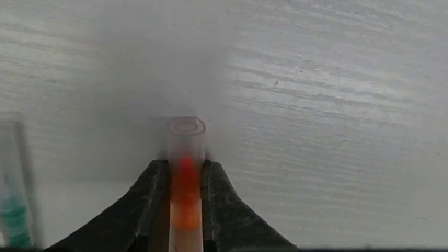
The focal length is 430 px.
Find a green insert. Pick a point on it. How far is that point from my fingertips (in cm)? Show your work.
Where the fingertips would meet: pixel (186, 169), depth ≈ 14.9 cm
Green insert: pixel (14, 219), depth ≈ 15.1 cm
Forward = object depth - fingertip depth = 15.1 - 14.9 = 0.2 cm
Right of the fingertips ≈ -6.1 cm
Down from the fingertips ≈ 1.8 cm
Straight-line distance = √(forward² + right² + down²) = √(0.2² + (-6.1)² + 1.8²) = 6.4 cm
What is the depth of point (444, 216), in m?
0.17
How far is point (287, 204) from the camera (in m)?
0.16
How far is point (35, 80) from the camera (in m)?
0.13
